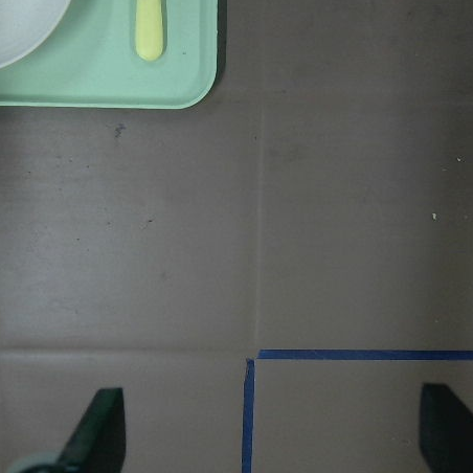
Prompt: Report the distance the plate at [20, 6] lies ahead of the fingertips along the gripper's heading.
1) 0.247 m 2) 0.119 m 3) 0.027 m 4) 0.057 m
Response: 1)

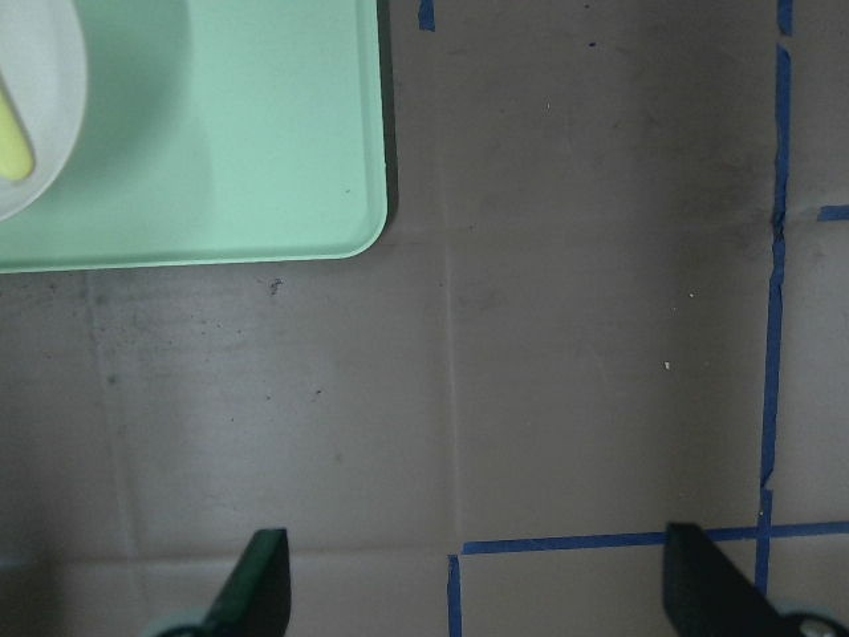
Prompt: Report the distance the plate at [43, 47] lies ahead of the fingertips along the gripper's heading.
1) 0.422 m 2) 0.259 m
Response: 2)

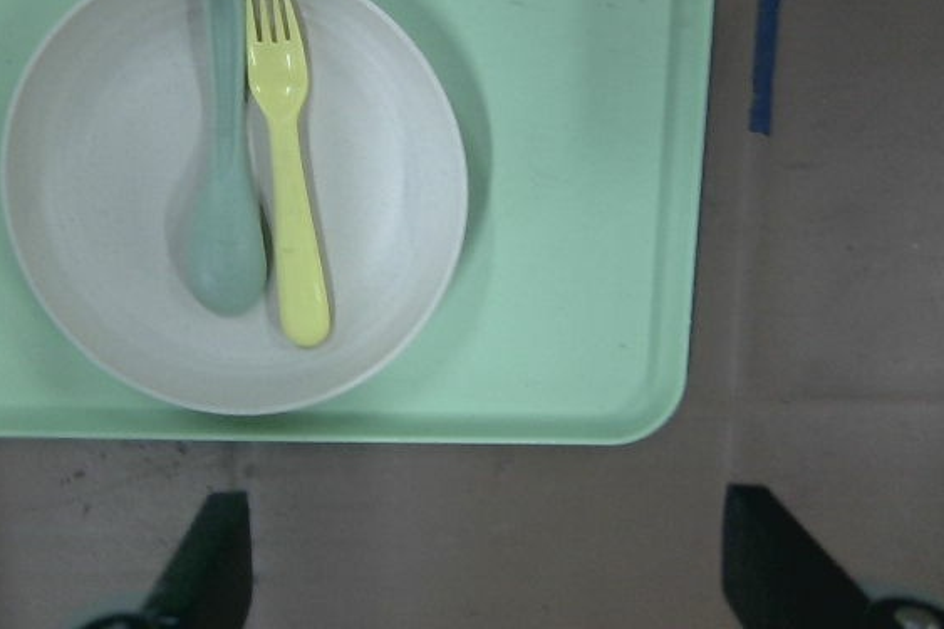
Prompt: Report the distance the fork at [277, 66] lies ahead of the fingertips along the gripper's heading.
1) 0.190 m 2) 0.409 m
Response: 1)

